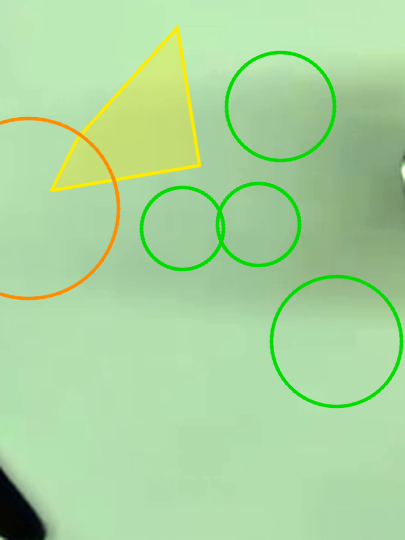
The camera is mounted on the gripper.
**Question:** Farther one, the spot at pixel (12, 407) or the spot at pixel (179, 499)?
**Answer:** The spot at pixel (12, 407).

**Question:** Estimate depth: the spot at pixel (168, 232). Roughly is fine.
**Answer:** Approximately 16 cm.

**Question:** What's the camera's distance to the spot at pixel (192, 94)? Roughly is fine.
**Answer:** Approximately 15 cm.

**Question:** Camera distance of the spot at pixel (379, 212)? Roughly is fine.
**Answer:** Approximately 13 cm.

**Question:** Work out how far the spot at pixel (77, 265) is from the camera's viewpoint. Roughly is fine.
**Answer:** Approximately 18 cm.

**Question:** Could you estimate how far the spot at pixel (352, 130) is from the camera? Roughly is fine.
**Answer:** Approximately 13 cm.

